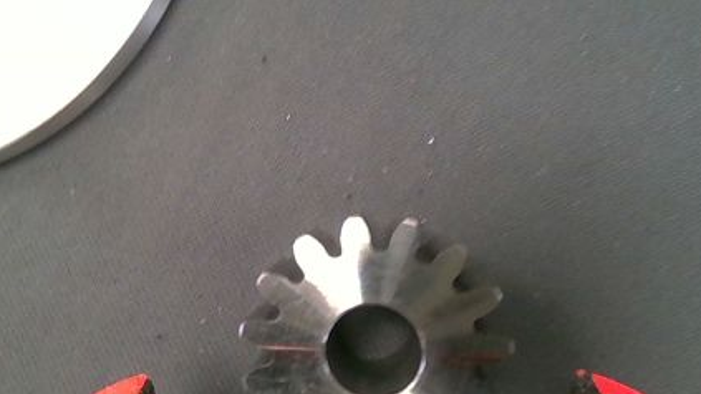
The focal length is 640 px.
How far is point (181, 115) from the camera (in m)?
0.122
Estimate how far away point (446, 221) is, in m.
0.119
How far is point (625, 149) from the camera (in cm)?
11.7
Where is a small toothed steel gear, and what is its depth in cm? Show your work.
Pixel: (373, 345)
Endpoints: (269, 304), (475, 390)
Size in the image = √((475 − 269)² + (390 − 304)²) = 223 px
Real size ≈ 4.0 cm
Depth = focal length × real size / size in the image = 640 × 4.0 / 223 = 11.5 cm
